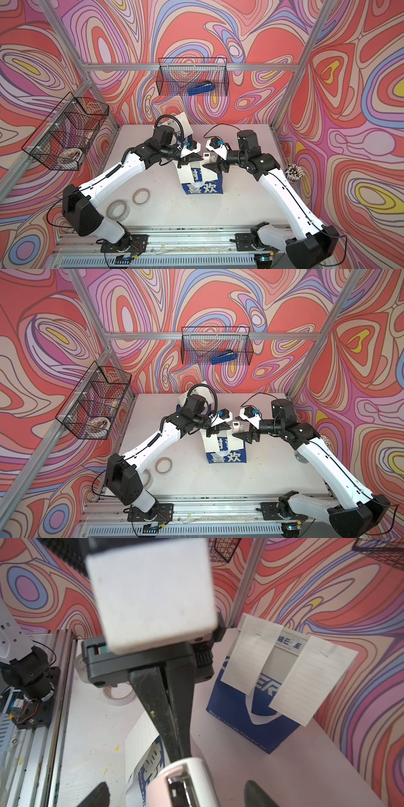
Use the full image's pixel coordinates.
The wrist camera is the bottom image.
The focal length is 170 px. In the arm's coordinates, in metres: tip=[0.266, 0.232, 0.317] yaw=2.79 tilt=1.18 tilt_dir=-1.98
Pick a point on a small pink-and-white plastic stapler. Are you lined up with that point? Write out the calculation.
Small pink-and-white plastic stapler: pixel (183, 800)
Where the gripper would land, going straight down: (179, 791)
Offset right in the picture ≈ 0.001 m
Offset up in the picture ≈ -0.006 m
Picture right, in the arm's axes = (cos(yaw), sin(yaw)) = (cos(2.79), sin(2.79)) = (-0.939, 0.344)
Picture up, in the arm's axes = (-sin(yaw), cos(yaw)) = (-0.344, -0.939)
Move = offset right × picture right + offset up × picture up = 0.001 × (-0.939, 0.344) + (-0.006) × (-0.344, -0.939) = (0.001, 0.006) m
Goal = tip + move = (0.266, 0.232) + (0.001, 0.006) = (0.267, 0.238) m
Distance to move = √(0.001² + 0.006²) = 0.006 m
Lined up (within 0.02 m)? 0.006 < 0.02, so yes
